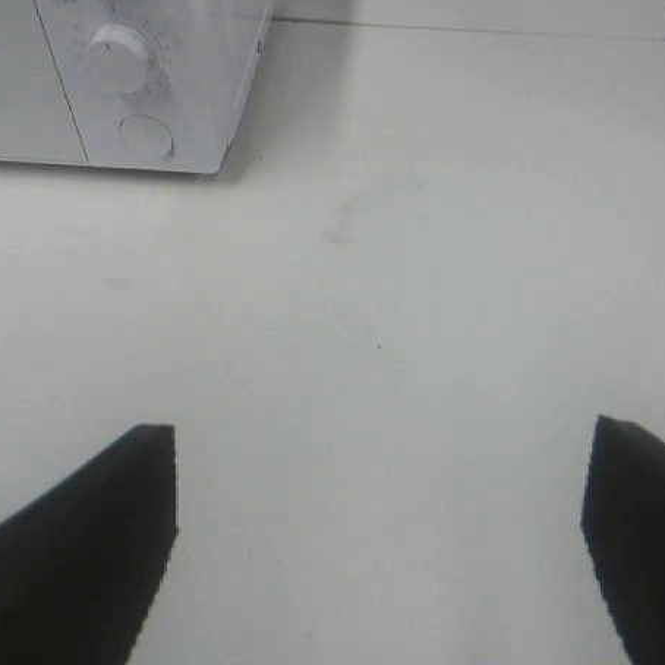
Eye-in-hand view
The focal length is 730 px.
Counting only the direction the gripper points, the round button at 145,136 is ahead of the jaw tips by 40.7 centimeters.
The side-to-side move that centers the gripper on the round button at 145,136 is 15.4 centimeters to the left.
